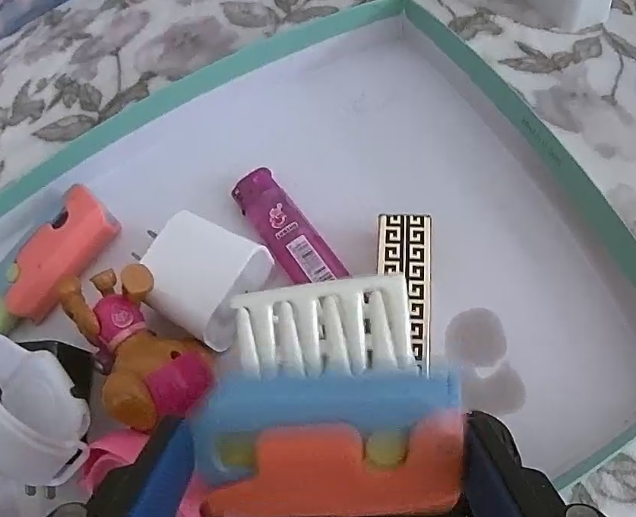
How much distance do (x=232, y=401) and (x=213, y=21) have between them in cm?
26.9

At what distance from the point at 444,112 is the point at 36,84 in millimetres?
301

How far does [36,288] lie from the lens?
0.190 metres

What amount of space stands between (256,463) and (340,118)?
0.169 metres

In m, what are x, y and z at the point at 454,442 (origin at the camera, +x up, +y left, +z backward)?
(-0.041, -0.031, -0.096)

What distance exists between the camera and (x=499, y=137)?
203mm

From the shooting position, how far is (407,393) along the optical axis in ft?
0.324

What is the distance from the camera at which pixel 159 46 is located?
282mm

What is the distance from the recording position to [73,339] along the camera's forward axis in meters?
0.195

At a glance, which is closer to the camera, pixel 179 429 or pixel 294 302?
pixel 179 429

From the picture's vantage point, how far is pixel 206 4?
295 millimetres

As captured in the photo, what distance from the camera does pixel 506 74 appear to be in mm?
225

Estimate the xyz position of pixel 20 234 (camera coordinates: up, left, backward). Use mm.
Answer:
(17, 170, -228)

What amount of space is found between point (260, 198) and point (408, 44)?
126 millimetres

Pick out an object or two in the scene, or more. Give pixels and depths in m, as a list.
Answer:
- purple lighter [290, 234]: 0.185 m
- white charger [207, 280]: 0.165 m
- white comb [328, 329]: 0.126 m

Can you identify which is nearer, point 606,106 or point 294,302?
point 294,302

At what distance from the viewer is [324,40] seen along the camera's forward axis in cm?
22.8

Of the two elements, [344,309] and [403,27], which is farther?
[403,27]
